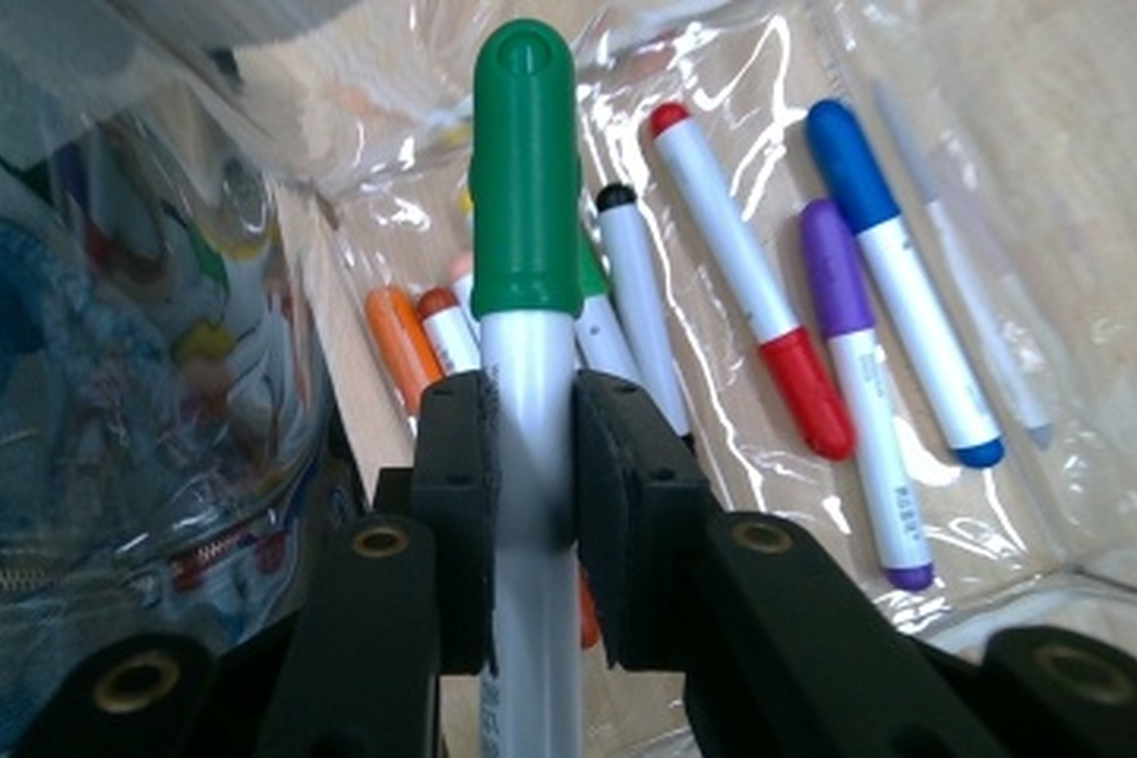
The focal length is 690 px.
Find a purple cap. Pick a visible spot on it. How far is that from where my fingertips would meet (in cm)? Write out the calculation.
Where the fingertips would meet: at (523, 419), depth ≈ 11.2 cm
Purple cap: at (835, 276), depth ≈ 22.9 cm
Forward = object depth − fingertip depth = 22.9 − 11.2 = 11.7 cm
Right of the fingertips ≈ 11.4 cm
Down from the fingertips ≈ -4.1 cm
Straight-line distance = √(forward² + right² + down²) = √(11.7² + 11.4² + (-4.1)²) = 16.8 cm
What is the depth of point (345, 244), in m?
0.256
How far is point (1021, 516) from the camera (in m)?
0.237
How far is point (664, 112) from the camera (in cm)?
23.8
